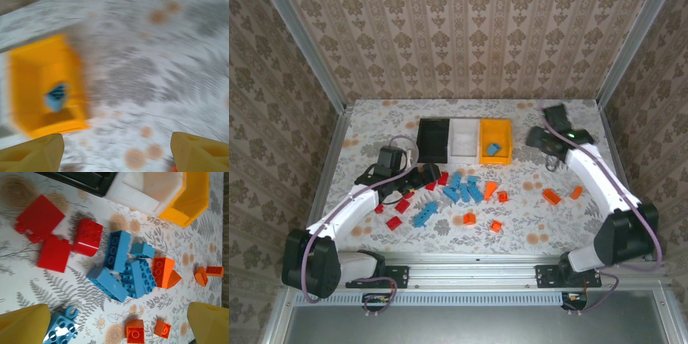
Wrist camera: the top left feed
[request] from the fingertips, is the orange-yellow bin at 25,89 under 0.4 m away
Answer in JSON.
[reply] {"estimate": true}
